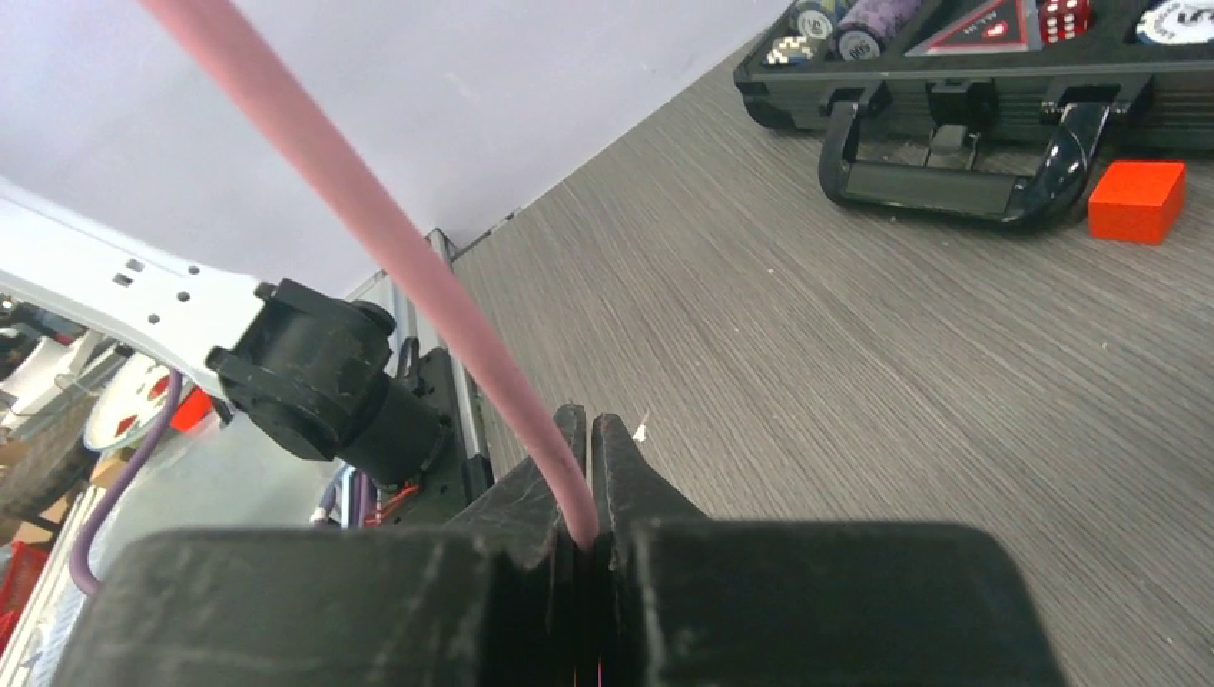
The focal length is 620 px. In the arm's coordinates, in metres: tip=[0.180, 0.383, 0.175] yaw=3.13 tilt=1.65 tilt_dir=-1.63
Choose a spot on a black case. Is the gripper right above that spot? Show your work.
Black case: pixel (1072, 93)
Going straight down, the gripper lands at: (790, 642)
Offset right in the image: about 0.193 m
Offset up in the image: about 0.184 m
Image right, in the arm's axes = (cos(yaw), sin(yaw)) = (cos(3.13), sin(3.13)) = (-1.000, 0.012)
Image up, in the arm's axes = (-sin(yaw), cos(yaw)) = (-0.012, -1.000)
Move = offset right * image right + offset up * image up = 0.193 * (-1.000, 0.012) + 0.184 * (-0.012, -1.000) = (-0.195, -0.182) m
New position = tip + move = (0.180, 0.383) + (-0.195, -0.182) = (-0.015, 0.201) m
Length of the move = sqrt((-0.195)^2 + (-0.182)^2) = 0.267 m
Lined up (within 0.02 m)? 0.267 >= 0.02, so no
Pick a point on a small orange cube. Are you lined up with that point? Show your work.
Small orange cube: pixel (1135, 201)
Going straight down, the gripper lands at: (790, 642)
Offset right in the image: about 0.189 m
Offset up in the image: about 0.131 m
Image right, in the arm's axes = (cos(yaw), sin(yaw)) = (cos(3.13), sin(3.13)) = (-1.000, 0.012)
Image up, in the arm's axes = (-sin(yaw), cos(yaw)) = (-0.012, -1.000)
Move = offset right * image right + offset up * image up = 0.189 * (-1.000, 0.012) + 0.131 * (-0.012, -1.000) = (-0.191, -0.129) m
New position = tip + move = (0.180, 0.383) + (-0.191, -0.129) = (-0.011, 0.254) m
Length of the move = sqrt((-0.191)^2 + (-0.129)^2) = 0.230 m
Lined up (within 0.02 m)? 0.230 >= 0.02, so no
